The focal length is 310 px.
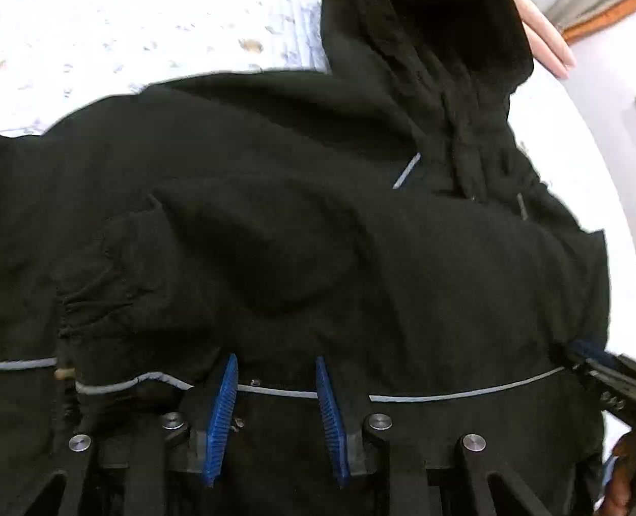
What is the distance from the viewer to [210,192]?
110 mm

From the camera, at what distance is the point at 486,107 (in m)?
0.260

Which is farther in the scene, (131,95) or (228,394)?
(131,95)

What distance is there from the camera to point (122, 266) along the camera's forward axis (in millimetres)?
88

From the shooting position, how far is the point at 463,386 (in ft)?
0.490

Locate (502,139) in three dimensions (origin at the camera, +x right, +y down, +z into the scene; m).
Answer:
(0.180, -0.115, 0.249)

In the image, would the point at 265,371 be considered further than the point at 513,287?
No

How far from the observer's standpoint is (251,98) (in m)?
0.163

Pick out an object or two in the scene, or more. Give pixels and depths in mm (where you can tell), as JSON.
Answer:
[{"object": "pink pillow", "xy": [544, 29]}, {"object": "black hooded jacket", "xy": [284, 237], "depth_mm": 119}]

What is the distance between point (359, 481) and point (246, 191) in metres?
0.102

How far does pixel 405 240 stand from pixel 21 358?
0.598 feet

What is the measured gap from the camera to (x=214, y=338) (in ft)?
0.359

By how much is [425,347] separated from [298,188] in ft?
0.310

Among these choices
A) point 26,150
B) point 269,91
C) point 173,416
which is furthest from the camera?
point 269,91

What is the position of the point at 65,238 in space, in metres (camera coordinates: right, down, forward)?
(-0.107, -0.011, 0.103)

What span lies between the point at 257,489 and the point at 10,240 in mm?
153

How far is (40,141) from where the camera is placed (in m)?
0.107

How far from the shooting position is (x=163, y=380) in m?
0.090
